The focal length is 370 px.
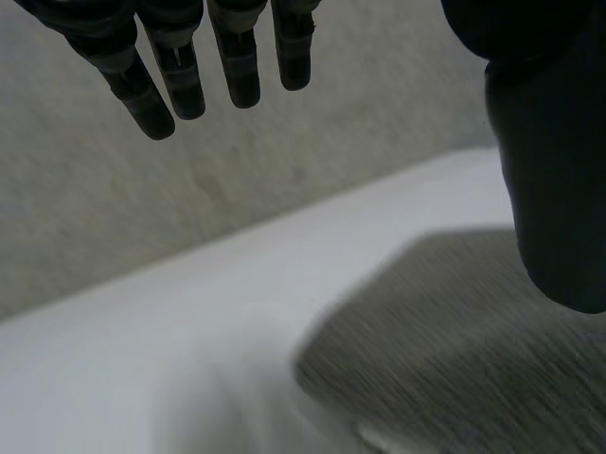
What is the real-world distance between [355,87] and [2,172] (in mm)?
642

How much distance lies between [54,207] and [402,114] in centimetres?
71.5

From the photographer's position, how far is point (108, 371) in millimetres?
357

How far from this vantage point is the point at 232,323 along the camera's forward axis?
1.257 feet

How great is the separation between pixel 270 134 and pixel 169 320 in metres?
0.418

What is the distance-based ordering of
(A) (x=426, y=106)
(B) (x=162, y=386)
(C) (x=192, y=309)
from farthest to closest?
(A) (x=426, y=106)
(C) (x=192, y=309)
(B) (x=162, y=386)

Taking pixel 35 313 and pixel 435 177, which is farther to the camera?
pixel 435 177

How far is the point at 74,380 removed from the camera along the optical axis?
1.167 feet

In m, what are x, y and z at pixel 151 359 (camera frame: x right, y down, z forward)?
(-0.147, 0.125, 0.356)

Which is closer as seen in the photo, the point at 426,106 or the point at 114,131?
the point at 114,131

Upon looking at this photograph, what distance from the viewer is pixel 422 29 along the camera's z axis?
841 millimetres

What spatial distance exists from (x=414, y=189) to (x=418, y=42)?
15.62 inches

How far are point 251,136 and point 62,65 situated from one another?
12.23 inches

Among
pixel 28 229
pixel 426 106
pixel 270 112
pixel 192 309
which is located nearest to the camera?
pixel 192 309

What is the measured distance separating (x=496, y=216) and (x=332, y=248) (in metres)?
0.209

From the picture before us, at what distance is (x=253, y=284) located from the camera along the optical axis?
1.522 ft

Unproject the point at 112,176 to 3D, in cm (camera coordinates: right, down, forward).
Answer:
(-31.4, -8.8, 60.5)

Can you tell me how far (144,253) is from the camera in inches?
25.38

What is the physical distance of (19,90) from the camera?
1.757 feet

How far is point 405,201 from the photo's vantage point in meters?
0.611

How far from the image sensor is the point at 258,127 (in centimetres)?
70.4

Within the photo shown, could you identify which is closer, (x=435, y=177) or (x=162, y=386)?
(x=162, y=386)

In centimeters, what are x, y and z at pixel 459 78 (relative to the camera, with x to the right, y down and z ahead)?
(38.6, -37.6, 91.5)
